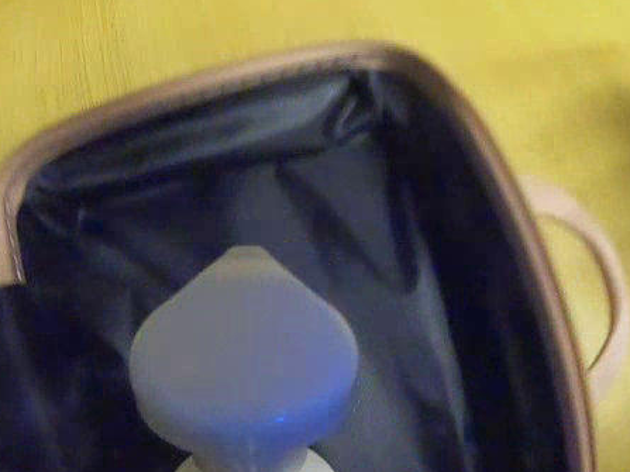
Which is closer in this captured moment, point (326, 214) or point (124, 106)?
point (124, 106)

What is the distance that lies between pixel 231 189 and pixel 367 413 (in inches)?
5.78

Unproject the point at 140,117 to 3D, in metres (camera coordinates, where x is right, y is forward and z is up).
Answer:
(-0.077, 0.191, 0.064)

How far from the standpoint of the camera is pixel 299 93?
20.6 centimetres

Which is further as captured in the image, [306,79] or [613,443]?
[613,443]

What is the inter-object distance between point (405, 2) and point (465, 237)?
233 mm

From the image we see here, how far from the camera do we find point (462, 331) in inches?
8.74

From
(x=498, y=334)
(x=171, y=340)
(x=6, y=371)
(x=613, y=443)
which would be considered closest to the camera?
(x=171, y=340)

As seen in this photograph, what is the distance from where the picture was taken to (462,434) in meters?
0.217

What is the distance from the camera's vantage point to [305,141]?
22.6 centimetres

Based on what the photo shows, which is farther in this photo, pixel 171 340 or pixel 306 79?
pixel 306 79

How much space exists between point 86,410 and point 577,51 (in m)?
0.466

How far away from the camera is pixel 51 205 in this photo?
0.195 metres

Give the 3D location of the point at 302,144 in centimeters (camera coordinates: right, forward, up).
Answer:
(-0.6, 22.7, 5.3)

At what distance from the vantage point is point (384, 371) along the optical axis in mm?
222

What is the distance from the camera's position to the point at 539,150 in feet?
0.950

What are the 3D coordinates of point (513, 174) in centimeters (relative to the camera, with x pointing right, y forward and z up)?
(8.8, 18.8, 3.4)

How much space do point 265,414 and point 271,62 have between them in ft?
0.598

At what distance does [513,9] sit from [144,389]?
421 mm

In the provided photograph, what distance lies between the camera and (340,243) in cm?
23.4

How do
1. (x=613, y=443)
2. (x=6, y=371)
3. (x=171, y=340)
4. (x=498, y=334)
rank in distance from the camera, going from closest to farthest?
(x=171, y=340), (x=6, y=371), (x=498, y=334), (x=613, y=443)

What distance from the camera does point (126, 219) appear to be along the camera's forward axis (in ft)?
0.718

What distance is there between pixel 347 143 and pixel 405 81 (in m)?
0.051
